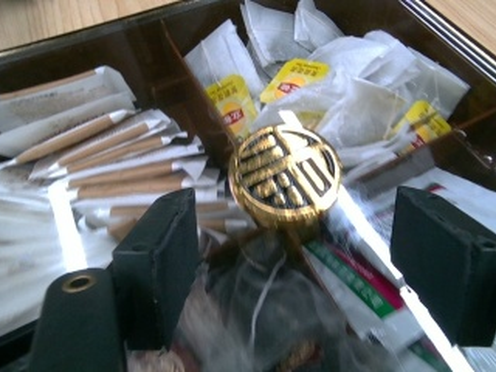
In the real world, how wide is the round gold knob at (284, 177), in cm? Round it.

Probably around 3cm.

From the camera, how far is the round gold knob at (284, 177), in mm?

96mm.

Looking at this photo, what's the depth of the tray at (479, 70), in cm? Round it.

16cm.

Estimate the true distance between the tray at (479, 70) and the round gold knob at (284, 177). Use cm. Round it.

About 13cm, straight-line.

